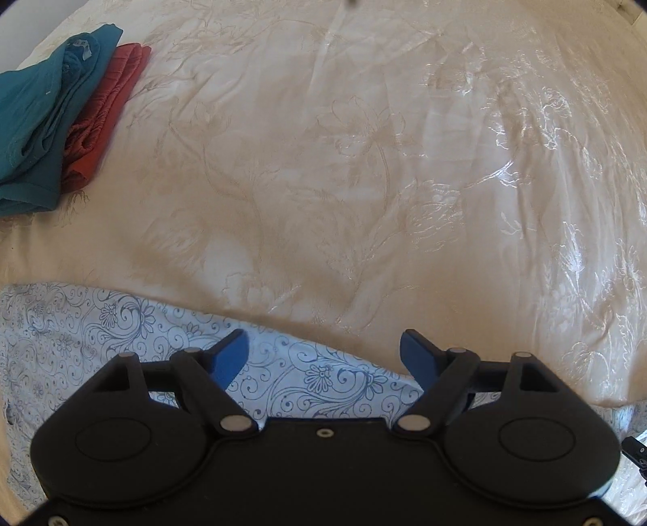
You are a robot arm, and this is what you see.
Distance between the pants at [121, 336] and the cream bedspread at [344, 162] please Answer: 19.8 cm
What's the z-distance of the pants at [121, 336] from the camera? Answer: 16.8 cm
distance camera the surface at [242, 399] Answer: 16.8 cm
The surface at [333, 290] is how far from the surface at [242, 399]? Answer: 8.9 cm
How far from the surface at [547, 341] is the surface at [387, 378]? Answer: 13.7 cm
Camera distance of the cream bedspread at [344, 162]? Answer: 20.8 cm
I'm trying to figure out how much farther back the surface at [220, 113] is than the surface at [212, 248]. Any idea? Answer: 2.9 cm
